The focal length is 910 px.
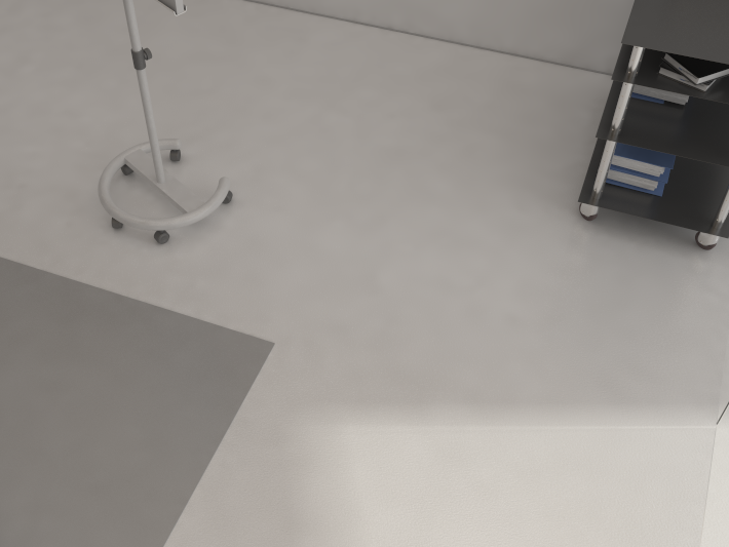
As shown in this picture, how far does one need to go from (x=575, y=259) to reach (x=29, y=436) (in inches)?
84.2

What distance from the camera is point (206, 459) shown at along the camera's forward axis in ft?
9.69

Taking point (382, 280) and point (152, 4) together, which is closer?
point (382, 280)

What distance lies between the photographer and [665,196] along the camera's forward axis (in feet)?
12.1

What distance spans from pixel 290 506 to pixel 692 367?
1504 mm

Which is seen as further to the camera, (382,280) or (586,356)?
(382,280)

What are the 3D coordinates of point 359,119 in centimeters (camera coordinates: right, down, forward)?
(-2, -71, 420)

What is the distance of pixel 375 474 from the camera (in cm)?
294

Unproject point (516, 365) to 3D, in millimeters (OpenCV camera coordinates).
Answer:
(538, 327, 3260)

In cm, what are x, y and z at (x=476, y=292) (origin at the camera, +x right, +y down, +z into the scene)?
(42, 7, 349)

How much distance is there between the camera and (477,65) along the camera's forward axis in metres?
4.51

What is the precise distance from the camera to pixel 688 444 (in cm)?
306

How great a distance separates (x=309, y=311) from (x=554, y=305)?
92 centimetres

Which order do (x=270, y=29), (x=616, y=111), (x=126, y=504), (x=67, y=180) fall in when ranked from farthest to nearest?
1. (x=270, y=29)
2. (x=67, y=180)
3. (x=616, y=111)
4. (x=126, y=504)

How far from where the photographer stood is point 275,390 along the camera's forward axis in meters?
3.16

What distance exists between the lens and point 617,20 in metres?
4.27

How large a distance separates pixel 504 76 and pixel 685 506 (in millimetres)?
2303

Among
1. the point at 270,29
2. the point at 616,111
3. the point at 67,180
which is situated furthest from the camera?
the point at 270,29

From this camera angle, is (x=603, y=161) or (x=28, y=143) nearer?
(x=603, y=161)

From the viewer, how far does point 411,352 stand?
3287 mm

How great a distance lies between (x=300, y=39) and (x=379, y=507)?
264 cm

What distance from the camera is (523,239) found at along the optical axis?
3.69 m

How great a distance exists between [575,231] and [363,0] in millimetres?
1743
